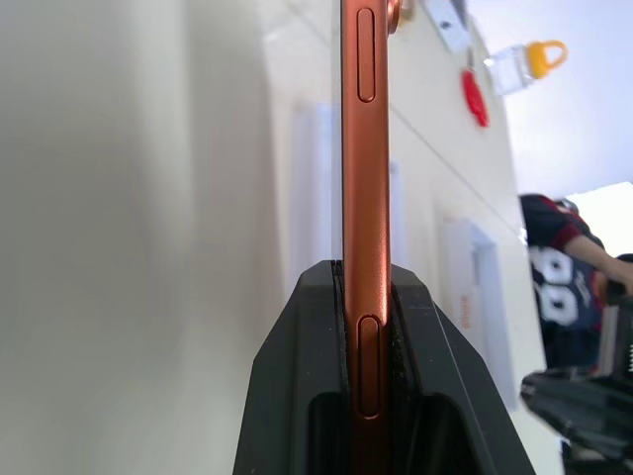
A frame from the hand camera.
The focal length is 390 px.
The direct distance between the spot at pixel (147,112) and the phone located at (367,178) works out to 11 centimetres.
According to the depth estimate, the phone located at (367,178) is 7 centimetres from the camera.
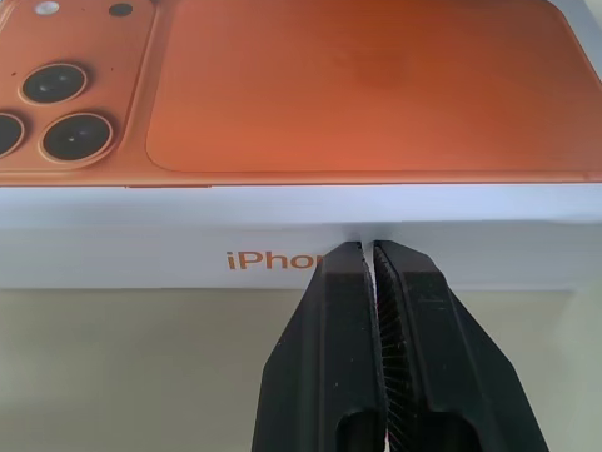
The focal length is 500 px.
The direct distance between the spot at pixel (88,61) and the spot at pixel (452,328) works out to 11 centimetres.
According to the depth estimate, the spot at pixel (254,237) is 10 centimetres from the camera.
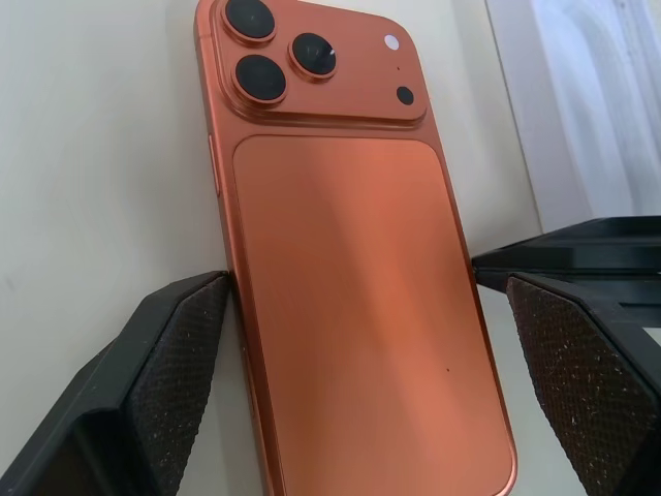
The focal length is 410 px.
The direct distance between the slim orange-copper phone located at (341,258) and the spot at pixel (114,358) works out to 5 centimetres.
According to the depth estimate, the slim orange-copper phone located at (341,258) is 10 centimetres from the camera.
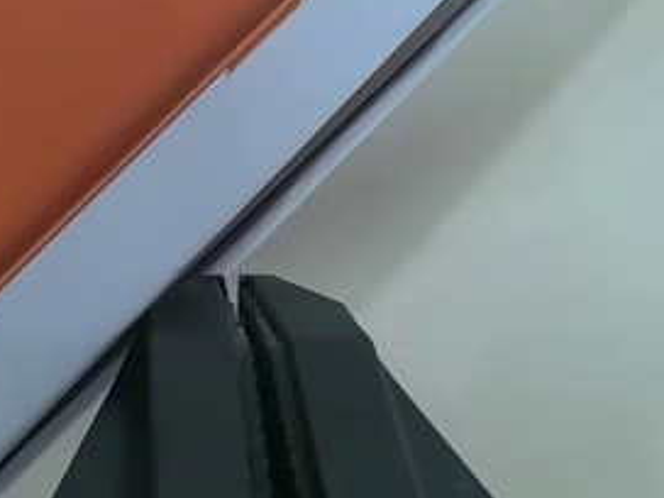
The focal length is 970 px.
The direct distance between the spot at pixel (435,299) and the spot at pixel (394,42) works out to 5 centimetres.
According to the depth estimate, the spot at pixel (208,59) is 9 centimetres from the camera.
